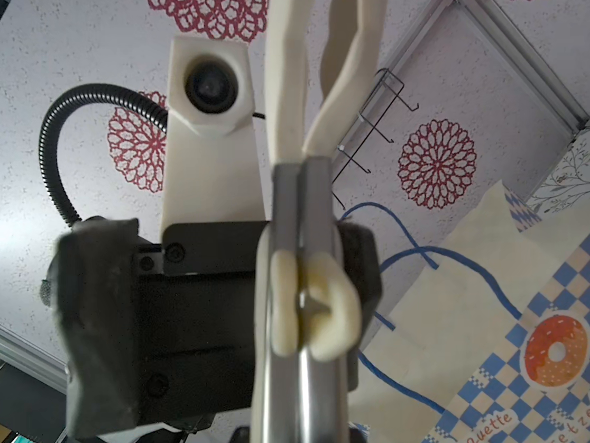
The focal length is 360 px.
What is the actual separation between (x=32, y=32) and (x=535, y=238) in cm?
78.7

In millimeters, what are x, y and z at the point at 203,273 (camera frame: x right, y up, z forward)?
(-36, -20, 141)

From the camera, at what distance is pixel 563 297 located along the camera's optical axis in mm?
222

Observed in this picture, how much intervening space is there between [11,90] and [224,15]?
39.0cm

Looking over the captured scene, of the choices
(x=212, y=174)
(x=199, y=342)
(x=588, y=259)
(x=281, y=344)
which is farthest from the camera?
(x=588, y=259)

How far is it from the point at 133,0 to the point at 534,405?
762mm

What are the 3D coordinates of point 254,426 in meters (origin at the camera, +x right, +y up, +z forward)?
(-0.009, -0.040, 0.071)

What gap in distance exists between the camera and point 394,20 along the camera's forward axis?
0.679 metres

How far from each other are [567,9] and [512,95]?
0.566ft

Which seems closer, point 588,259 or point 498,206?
point 588,259

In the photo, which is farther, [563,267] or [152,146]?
[152,146]

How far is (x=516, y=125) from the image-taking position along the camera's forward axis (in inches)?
29.38

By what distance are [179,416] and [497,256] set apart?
0.255 metres

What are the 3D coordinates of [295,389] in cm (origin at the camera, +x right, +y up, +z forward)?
(0.0, -3.2, 7.0)

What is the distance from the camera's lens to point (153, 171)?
0.683m

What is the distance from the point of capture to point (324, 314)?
70mm

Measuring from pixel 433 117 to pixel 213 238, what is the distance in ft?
2.257

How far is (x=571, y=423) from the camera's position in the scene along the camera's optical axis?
227mm

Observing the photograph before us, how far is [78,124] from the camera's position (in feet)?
2.155

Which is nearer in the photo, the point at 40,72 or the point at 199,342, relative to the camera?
the point at 199,342

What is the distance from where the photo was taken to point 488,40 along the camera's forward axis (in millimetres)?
709

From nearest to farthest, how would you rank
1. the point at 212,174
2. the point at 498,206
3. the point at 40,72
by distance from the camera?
1. the point at 212,174
2. the point at 498,206
3. the point at 40,72

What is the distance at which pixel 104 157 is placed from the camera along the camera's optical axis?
67.0cm
